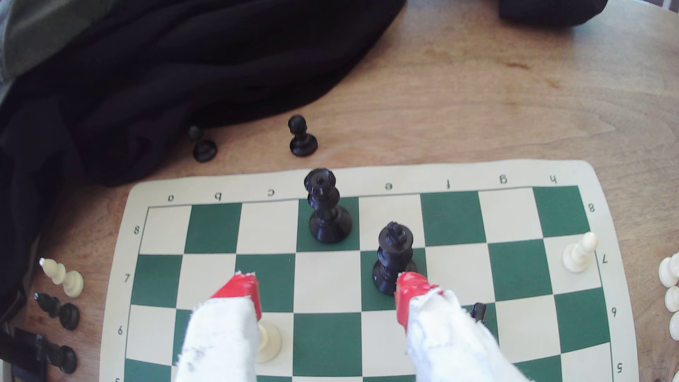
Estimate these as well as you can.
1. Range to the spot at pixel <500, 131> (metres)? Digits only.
0.29
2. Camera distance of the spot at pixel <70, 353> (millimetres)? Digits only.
213
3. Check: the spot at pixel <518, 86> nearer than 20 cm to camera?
Nope
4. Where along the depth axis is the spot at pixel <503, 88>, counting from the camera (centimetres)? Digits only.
32
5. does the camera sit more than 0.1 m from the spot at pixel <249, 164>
Yep
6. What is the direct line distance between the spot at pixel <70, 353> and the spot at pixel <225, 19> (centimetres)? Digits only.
26
